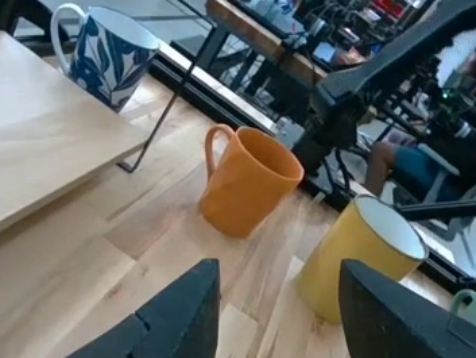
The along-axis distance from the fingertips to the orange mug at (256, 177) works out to 33.2 cm.
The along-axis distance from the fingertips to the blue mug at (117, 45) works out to 39.2 cm.
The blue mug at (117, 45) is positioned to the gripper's left.
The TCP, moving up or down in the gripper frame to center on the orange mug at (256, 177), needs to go 7.2 cm down.
